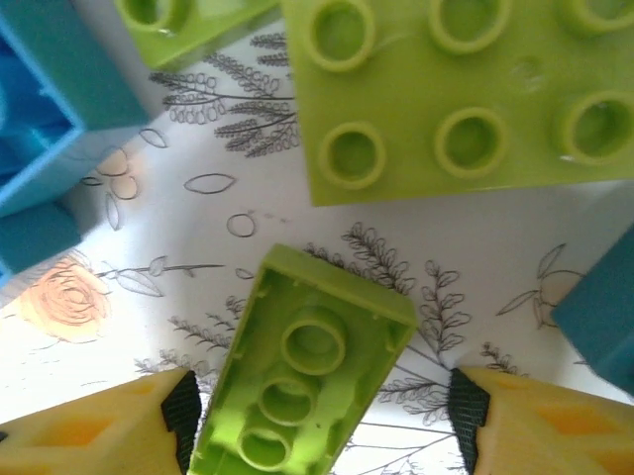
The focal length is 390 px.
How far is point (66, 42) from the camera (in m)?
0.07
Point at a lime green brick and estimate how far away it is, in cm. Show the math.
Pixel: (322, 333)
Opposite edges: (227, 354), (364, 409)
Size in the image = √((364 − 227)² + (409 − 354)²) = 148 px
True size ≈ 3.1 cm
Distance from the camera = focal length × true size ÷ size in the image = 390 × 3.1 ÷ 148 = 8.2 cm
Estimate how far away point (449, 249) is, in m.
0.08
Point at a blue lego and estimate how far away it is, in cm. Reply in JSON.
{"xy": [595, 316], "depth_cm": 7.1}
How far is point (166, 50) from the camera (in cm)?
6.5
